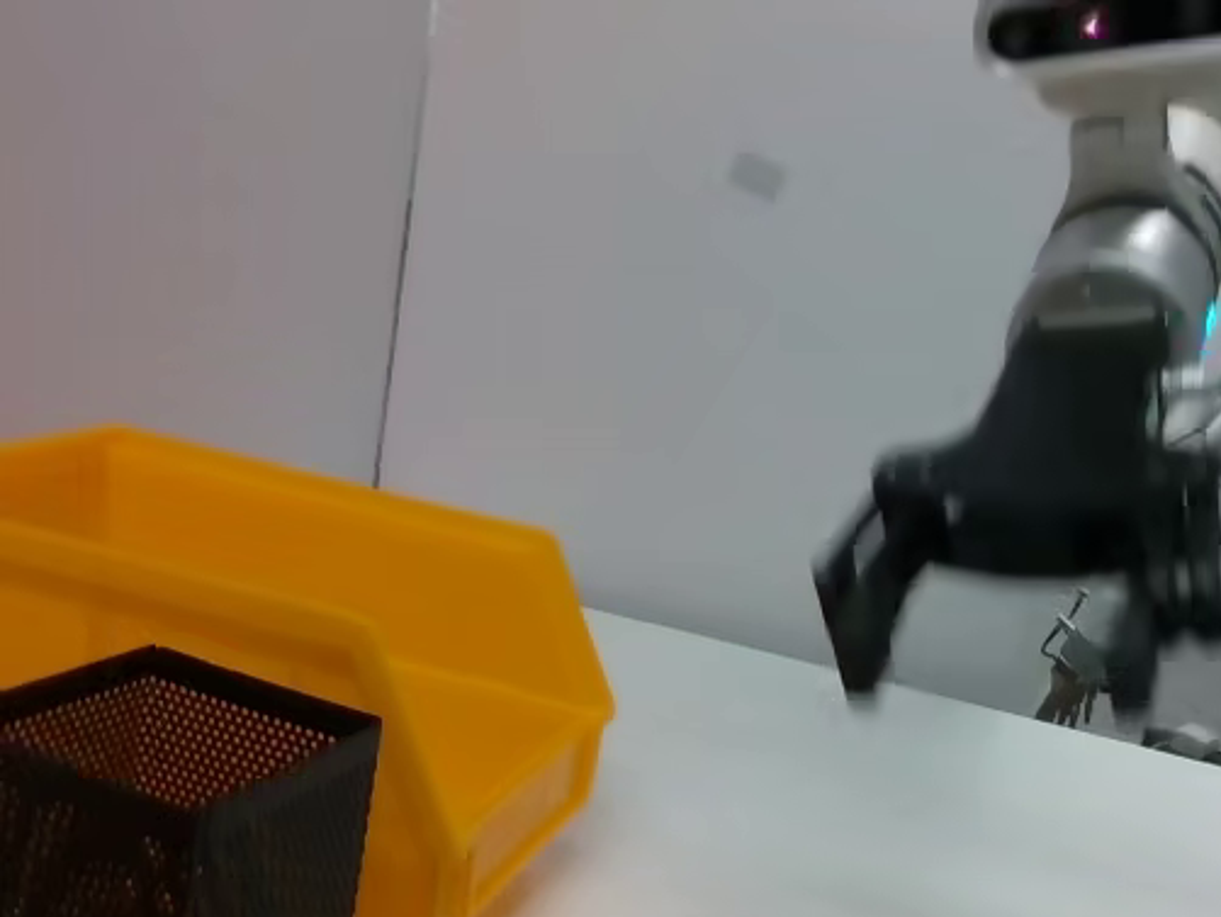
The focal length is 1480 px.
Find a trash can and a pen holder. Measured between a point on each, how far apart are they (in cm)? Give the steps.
Trash can: at (463, 636), depth ~ 54.5 cm
Pen holder: at (173, 901), depth ~ 31.4 cm
Offset in the image plane ~ 5.0 cm
Depth offset = 54.5 - 31.4 = 23.1 cm
Distance = sqrt(offset in the image plane**2 + depth offset**2) = sqrt(5.0**2 + 23.1**2) = 23.6 cm
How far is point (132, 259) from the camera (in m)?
0.631
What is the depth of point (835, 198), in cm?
82.2
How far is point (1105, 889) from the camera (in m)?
0.626
